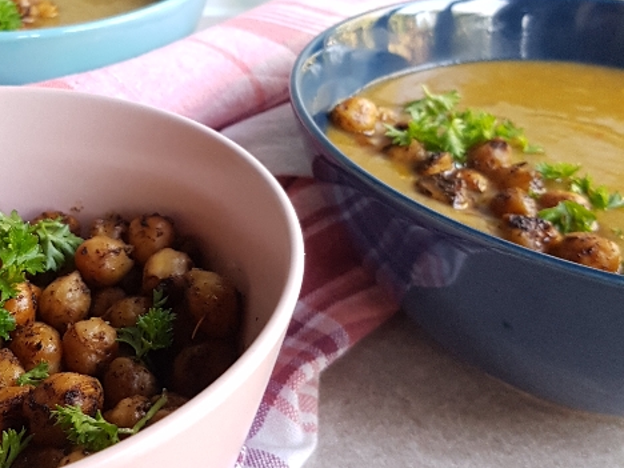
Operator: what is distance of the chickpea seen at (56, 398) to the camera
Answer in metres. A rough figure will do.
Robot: 0.27 metres
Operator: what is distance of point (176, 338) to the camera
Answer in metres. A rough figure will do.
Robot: 0.30 metres
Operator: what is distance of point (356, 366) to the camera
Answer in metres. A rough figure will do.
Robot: 0.34 metres
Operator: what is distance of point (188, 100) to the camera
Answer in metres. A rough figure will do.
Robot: 0.41 metres
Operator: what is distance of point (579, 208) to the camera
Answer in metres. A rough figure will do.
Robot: 0.33 metres
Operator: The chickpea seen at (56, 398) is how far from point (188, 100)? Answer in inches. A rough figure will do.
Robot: 6 inches
